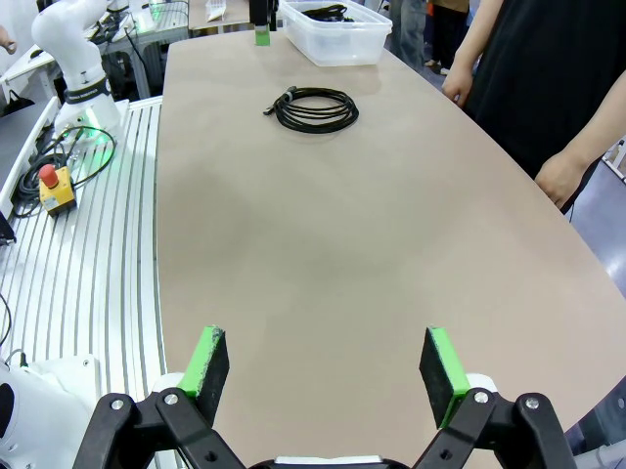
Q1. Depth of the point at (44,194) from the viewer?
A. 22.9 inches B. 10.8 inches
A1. A. 22.9 inches

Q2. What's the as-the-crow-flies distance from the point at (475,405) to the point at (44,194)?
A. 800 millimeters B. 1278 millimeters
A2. A. 800 millimeters

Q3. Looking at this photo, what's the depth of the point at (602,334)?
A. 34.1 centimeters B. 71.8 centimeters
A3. A. 34.1 centimeters

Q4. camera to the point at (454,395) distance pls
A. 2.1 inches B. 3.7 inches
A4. B. 3.7 inches

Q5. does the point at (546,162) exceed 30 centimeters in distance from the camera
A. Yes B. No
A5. A. Yes

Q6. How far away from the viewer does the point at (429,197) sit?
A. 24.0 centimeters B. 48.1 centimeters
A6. B. 48.1 centimeters

